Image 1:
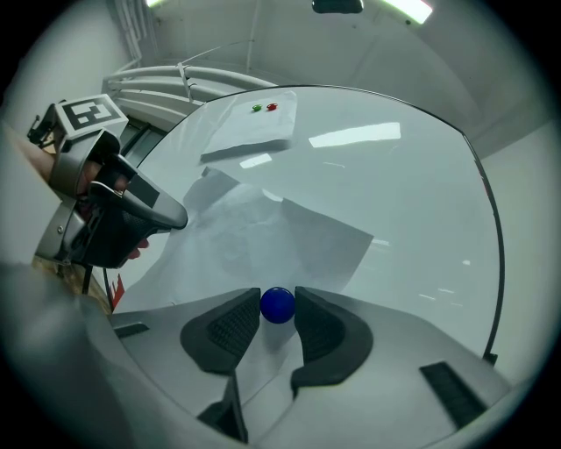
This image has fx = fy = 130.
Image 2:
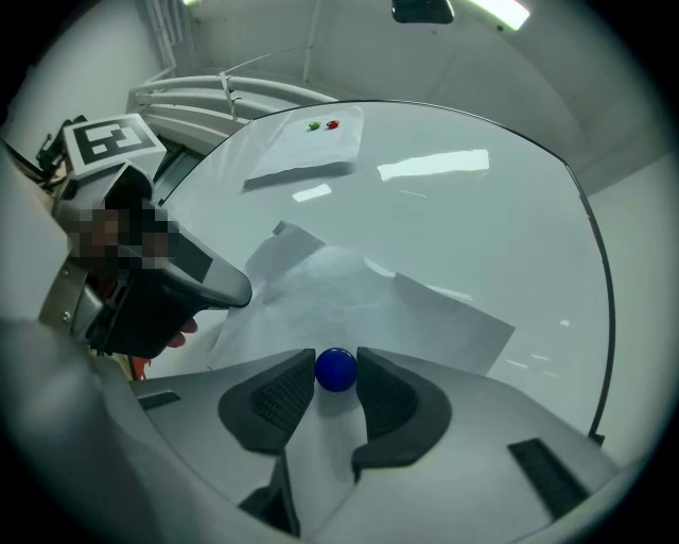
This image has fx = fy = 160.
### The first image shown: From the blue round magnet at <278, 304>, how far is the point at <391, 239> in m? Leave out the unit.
0.129

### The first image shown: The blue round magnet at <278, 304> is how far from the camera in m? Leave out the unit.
0.100

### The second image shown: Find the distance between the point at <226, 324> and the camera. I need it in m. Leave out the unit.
0.135

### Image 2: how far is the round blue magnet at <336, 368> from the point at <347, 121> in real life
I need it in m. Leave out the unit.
0.435

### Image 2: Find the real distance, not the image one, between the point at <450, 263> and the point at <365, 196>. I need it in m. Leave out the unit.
0.113

